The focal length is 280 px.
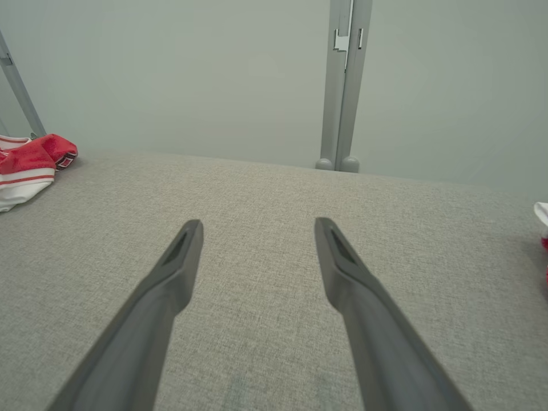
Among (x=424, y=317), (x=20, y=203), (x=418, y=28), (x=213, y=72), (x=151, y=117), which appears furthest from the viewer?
(x=151, y=117)

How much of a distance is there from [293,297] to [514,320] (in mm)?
138

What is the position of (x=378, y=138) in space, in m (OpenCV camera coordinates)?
(0.221, -0.142, 0.621)

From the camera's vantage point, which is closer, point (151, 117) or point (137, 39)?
point (137, 39)

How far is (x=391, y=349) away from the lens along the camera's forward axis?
64 mm

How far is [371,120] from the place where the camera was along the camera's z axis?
23.78 inches

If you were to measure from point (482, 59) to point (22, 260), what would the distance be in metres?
0.706

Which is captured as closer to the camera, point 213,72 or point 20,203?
point 20,203

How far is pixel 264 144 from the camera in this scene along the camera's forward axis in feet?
2.236

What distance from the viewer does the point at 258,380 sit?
0.152 m

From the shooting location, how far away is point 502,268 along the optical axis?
0.220 m

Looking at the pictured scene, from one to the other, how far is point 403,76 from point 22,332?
0.646 meters

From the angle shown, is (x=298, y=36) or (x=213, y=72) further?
(x=213, y=72)

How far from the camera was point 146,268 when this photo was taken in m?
0.215

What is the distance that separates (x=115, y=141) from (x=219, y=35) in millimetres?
463

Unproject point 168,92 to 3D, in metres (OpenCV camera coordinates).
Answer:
(-0.261, -0.281, 0.670)

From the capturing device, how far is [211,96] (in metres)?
0.647

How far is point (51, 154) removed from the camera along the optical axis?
1.127 feet

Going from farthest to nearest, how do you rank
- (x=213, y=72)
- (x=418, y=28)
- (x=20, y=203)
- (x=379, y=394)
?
(x=213, y=72)
(x=418, y=28)
(x=20, y=203)
(x=379, y=394)

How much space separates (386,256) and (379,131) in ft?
1.478

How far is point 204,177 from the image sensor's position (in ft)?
1.129

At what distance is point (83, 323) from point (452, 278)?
10.22 inches

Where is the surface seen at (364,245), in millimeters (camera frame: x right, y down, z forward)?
(73, 33, 238)
